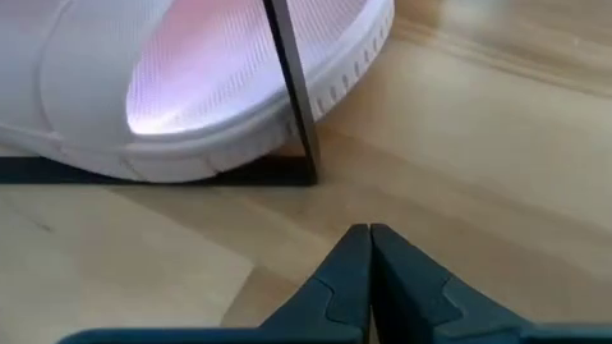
### Need depth of point (x=4, y=225) from the camera.
A. 0.25 m
B. 0.43 m
C. 0.14 m
C

### Work out how far point (x=442, y=169) is from the camera's viewpoint.
A. 0.05 m
B. 0.13 m
C. 0.03 m
D. 0.08 m
B

### Check whether the distance from the camera to point (x=280, y=301) exceeds 0.08 m.
A. Yes
B. No
A

